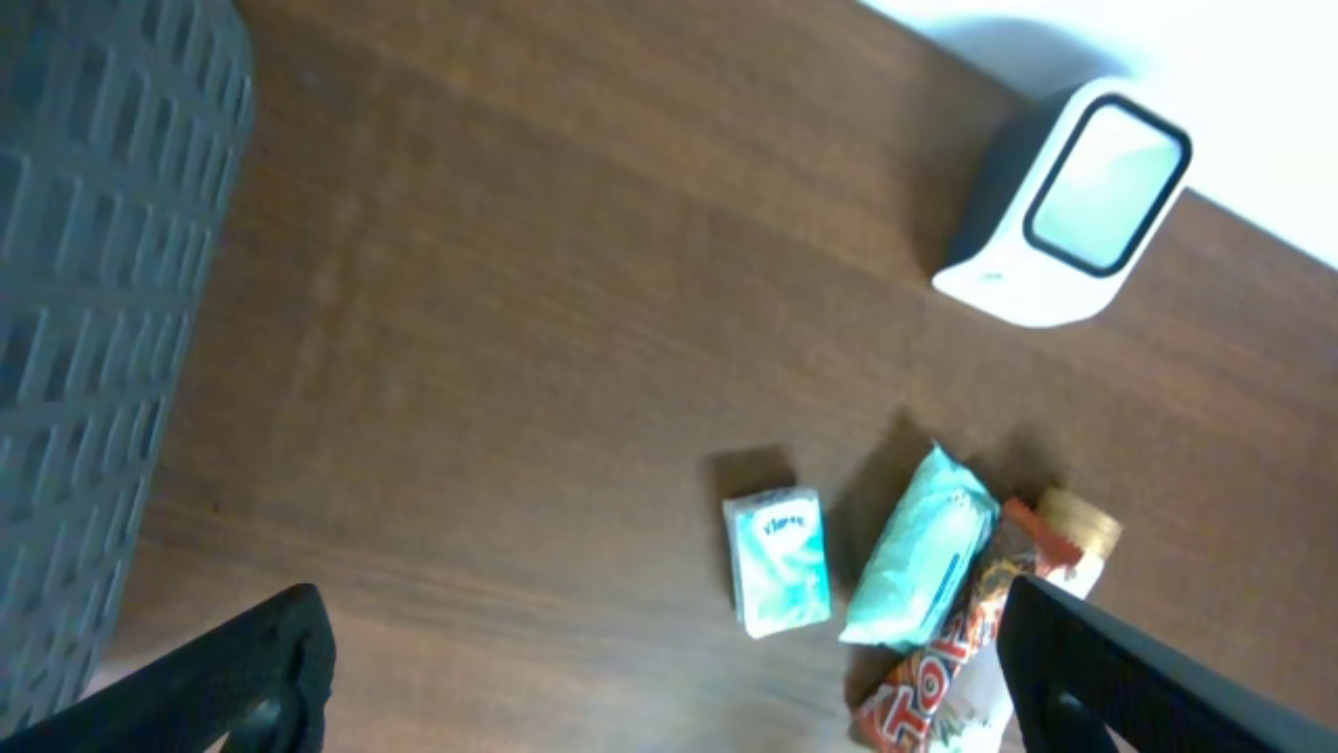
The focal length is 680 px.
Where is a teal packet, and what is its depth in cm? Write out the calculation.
Position in the image: (941, 526)
Edges: (877, 643), (969, 474)
Size in pixels = sqrt((969 - 877)^2 + (643 - 474)^2) = 192 px
Physical size: about 11.6 cm
Distance = focal length * physical size / size in pixels = 680 * 11.6 / 192 = 41.1 cm
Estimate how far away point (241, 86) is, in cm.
31.4
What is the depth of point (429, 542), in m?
0.367
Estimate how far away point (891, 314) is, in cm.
42.6
